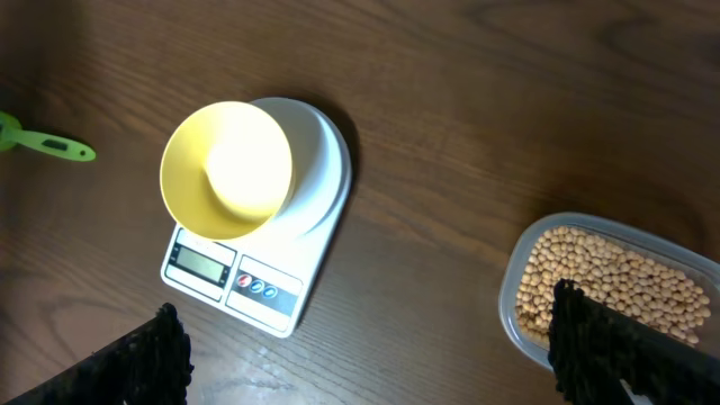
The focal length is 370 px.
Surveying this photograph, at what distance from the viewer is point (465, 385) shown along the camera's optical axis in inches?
13.34

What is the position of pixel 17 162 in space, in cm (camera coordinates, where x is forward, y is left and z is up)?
(42.8, 40.1, 4.5)

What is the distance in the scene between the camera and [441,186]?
1.189 ft

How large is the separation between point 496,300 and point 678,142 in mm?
227

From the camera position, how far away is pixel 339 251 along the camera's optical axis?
0.37m

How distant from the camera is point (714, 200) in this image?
33.0 cm

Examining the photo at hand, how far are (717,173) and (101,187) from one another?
0.62 m

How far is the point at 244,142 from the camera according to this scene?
13.53 inches

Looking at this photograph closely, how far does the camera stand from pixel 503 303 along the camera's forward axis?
27.7cm

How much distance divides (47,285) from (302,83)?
362 mm

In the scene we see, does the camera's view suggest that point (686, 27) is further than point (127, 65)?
No

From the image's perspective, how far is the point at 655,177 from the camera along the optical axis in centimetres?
33.9

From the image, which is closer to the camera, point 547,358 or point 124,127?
point 547,358

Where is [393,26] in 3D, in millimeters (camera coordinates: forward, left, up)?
(387, -39, 186)

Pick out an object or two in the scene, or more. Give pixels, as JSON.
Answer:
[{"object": "clear tub", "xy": [512, 295]}]

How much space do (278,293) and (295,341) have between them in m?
0.06

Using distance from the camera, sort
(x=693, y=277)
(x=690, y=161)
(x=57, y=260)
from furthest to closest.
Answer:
(x=57, y=260) > (x=690, y=161) > (x=693, y=277)

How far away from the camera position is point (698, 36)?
34.9 cm
